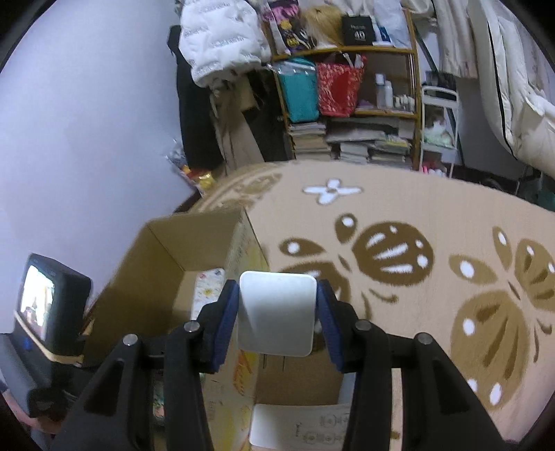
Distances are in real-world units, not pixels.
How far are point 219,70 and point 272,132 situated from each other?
21.07 inches

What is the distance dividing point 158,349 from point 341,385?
0.575 ft

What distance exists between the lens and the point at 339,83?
2.386 ft

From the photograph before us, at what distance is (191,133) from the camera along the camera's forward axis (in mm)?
920

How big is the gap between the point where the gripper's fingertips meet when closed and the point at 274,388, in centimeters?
13.1

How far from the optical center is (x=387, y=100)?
813 mm

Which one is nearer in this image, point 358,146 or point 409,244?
point 409,244

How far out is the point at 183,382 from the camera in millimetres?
47

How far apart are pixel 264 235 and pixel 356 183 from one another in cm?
21.2

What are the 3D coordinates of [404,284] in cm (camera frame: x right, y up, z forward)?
(15.5, -6.6, 22.3)

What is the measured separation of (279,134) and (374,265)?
104.6 cm

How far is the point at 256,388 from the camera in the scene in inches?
6.83

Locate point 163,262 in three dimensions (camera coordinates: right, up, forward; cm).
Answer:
(-15.6, -4.4, 26.2)

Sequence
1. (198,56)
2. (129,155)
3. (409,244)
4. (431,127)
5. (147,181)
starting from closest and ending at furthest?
1. (409,244)
2. (198,56)
3. (431,127)
4. (129,155)
5. (147,181)

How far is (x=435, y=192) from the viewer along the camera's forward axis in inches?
13.00

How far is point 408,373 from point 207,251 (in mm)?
257

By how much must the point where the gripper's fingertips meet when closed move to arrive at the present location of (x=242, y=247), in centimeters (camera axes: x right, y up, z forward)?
(-3.2, 2.1, 6.2)

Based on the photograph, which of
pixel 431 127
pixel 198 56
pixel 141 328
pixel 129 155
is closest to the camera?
pixel 141 328

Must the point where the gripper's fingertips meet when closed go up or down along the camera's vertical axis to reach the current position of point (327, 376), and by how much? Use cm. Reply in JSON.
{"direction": "down", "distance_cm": 10.9}

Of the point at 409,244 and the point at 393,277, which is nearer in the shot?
the point at 393,277

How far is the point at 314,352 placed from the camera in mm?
196

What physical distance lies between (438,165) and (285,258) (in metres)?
1.137

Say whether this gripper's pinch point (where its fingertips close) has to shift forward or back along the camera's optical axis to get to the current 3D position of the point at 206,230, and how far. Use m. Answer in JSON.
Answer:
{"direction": "forward", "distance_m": 0.113}

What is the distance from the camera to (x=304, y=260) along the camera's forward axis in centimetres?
28.3

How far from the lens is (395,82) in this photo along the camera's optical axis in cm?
80.8

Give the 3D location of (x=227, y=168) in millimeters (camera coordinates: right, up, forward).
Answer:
(-277, 340, 1114)

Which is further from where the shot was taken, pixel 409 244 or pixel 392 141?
pixel 392 141
